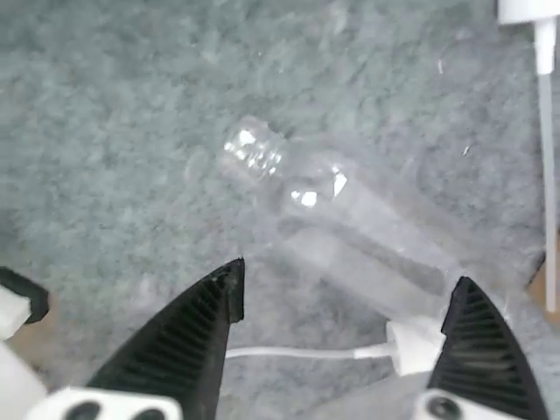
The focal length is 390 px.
measured depth of the surface at (25, 31) ... 13.2 centimetres
sensor-to-surface at (346, 98) distance ... 14.1 centimetres
camera distance the surface at (270, 147) minus the surface at (163, 317) ... 4.6 centimetres
the surface at (357, 31) range from camera ... 13.3 centimetres
